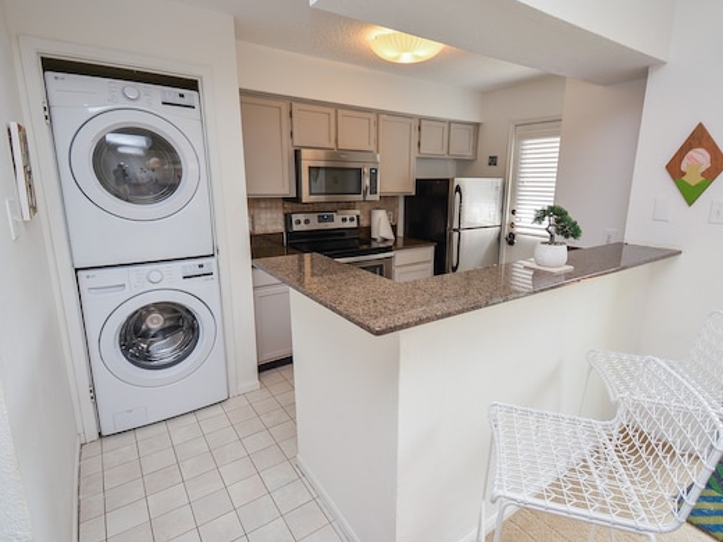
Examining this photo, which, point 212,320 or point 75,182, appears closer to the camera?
point 75,182

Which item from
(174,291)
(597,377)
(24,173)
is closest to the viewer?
(24,173)

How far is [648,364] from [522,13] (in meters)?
1.33

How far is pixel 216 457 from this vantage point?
217 cm

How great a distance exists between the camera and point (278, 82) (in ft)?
9.70

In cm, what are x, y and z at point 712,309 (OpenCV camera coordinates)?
(180, 19, 181)

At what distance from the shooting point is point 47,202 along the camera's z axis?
80.0 inches

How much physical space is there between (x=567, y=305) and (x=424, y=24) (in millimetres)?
1313

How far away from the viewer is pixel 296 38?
267cm

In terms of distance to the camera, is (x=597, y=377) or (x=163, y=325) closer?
(x=597, y=377)

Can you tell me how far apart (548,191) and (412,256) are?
1485 mm

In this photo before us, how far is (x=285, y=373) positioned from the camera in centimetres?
307

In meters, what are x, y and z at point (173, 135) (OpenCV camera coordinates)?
(-1.06, -0.77, 2.22)

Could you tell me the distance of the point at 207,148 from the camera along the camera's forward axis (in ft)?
7.72

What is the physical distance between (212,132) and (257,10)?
758mm

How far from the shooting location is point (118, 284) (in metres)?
2.23

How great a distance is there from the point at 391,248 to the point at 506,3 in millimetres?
2401

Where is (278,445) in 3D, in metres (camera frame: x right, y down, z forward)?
(-0.46, 0.99, 2.23)

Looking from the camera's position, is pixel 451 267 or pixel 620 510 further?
pixel 451 267

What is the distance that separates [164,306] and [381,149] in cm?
226

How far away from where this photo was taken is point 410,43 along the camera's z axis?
2.34 metres

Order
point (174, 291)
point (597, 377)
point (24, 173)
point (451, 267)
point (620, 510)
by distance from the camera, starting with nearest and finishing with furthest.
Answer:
point (620, 510), point (24, 173), point (597, 377), point (174, 291), point (451, 267)

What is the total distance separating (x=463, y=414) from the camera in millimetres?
1384
